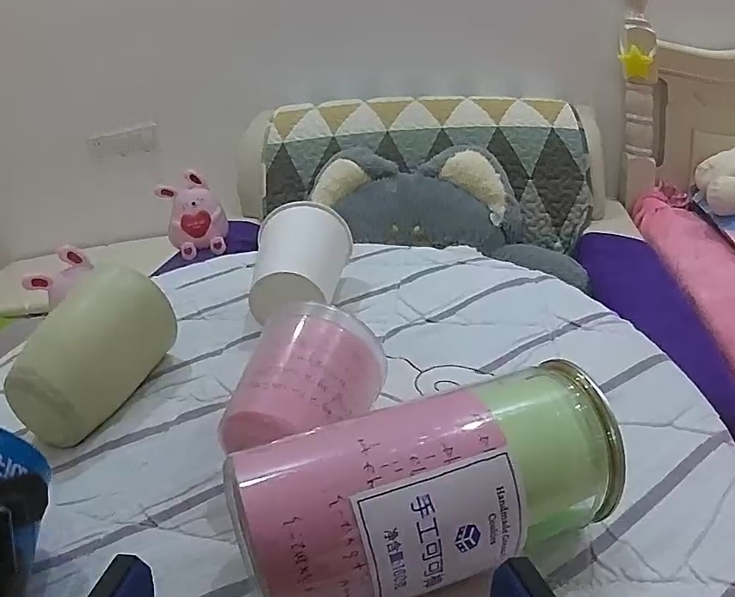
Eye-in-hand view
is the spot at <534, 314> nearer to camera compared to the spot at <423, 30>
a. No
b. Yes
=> b. Yes
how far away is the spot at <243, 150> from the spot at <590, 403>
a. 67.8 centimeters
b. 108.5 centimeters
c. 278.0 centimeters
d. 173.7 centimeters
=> b. 108.5 centimeters
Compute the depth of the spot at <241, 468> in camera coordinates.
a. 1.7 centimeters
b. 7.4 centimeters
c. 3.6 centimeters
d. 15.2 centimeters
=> d. 15.2 centimeters
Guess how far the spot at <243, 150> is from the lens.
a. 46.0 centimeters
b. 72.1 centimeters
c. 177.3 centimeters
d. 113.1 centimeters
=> d. 113.1 centimeters
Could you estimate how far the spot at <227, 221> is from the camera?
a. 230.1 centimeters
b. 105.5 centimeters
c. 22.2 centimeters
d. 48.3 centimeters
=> b. 105.5 centimeters
